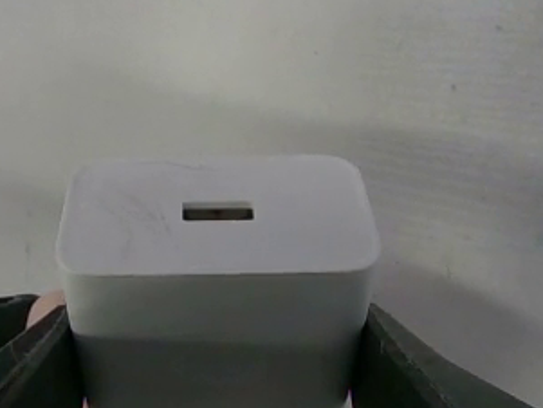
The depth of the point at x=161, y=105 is 29 centimeters.
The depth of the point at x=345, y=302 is 12 centimeters.
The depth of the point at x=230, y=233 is 12 centimeters.
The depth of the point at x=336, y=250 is 12 centimeters.
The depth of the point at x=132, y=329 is 12 centimeters.
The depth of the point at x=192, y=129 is 28 centimeters.
